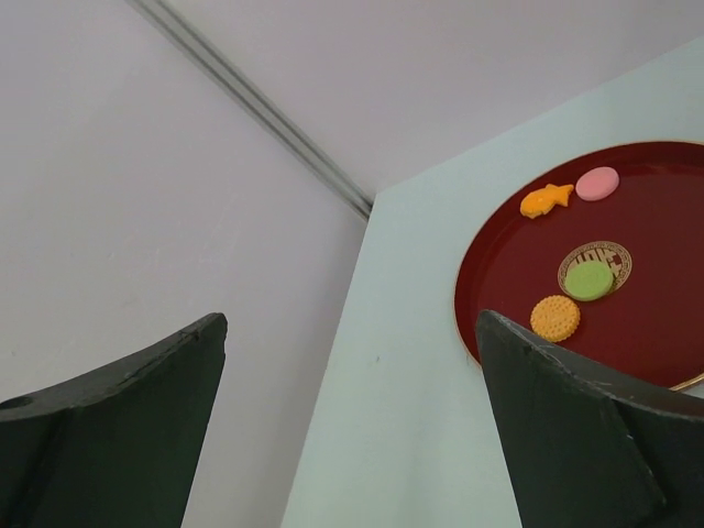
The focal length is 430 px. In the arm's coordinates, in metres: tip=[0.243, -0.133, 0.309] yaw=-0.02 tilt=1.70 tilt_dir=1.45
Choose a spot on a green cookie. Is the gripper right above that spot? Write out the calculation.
Green cookie: pixel (590, 279)
Where the gripper would land: below the image
Error right in the image: about 0.065 m
Error up in the image: about 0.205 m
Image right, in the arm's axes = (cos(yaw), sin(yaw)) = (cos(-0.02), sin(-0.02)) = (1.000, -0.020)
Image up, in the arm's axes = (-sin(yaw), cos(yaw)) = (0.020, 1.000)
Move = error right * image right + error up * image up = 0.065 * (1.000, -0.020) + 0.205 * (0.020, 1.000) = (0.069, 0.204) m
Goal = tip + move = (0.243, -0.133) + (0.069, 0.204) = (0.312, 0.071) m
Distance to move = sqrt(0.069^2 + 0.204^2) = 0.215 m
Lined up (within 0.02 m)? 0.215 >= 0.02, so no
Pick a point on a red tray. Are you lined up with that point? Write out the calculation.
Red tray: pixel (644, 330)
Where the gripper would land: below the image
Error right in the image: about 0.080 m
Error up in the image: about 0.139 m
Image right, in the arm's axes = (cos(yaw), sin(yaw)) = (cos(-0.02), sin(-0.02)) = (1.000, -0.020)
Image up, in the arm's axes = (-sin(yaw), cos(yaw)) = (0.020, 1.000)
Move = error right * image right + error up * image up = 0.080 * (1.000, -0.020) + 0.139 * (0.020, 1.000) = (0.083, 0.137) m
Goal = tip + move = (0.243, -0.133) + (0.083, 0.137) = (0.326, 0.004) m
Distance to move = sqrt(0.083^2 + 0.137^2) = 0.160 m
Lined up (within 0.02 m)? 0.160 >= 0.02, so no
